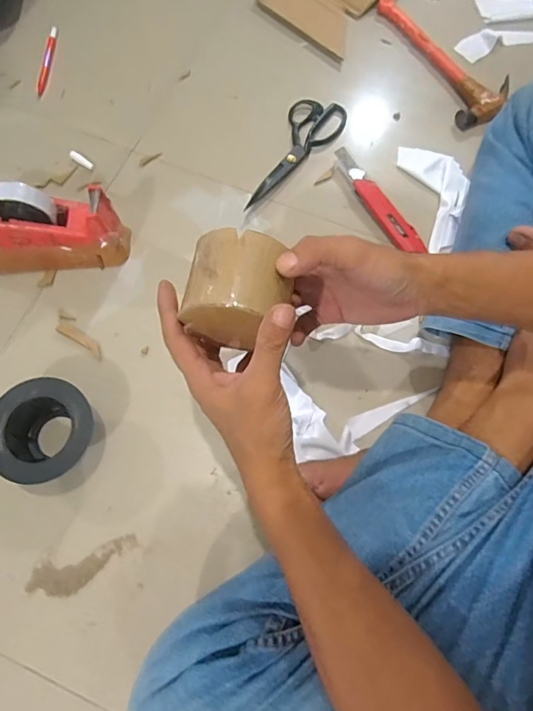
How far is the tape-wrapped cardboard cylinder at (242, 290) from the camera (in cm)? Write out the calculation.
Opposite edges: (254, 231), (224, 347)
Physical span across the view ≈ 9.6 cm
Span in the image = √((254 - 224)² + (347 - 231)²) = 120 px
Focal length ≈ 470 px
Depth = focal length · physical span / span in the image = 470 · 9.6 / 120 = 37.6 cm
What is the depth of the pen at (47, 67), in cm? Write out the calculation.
Opposite edges: (55, 26), (39, 98)
Physical span across the view ≈ 11.2 cm
Span in the image = √((55 - 39)² + (98 - 26)²) = 74 px
Depth = focal length · physical span / span in the image = 470 · 11.2 / 74 = 71.1 cm
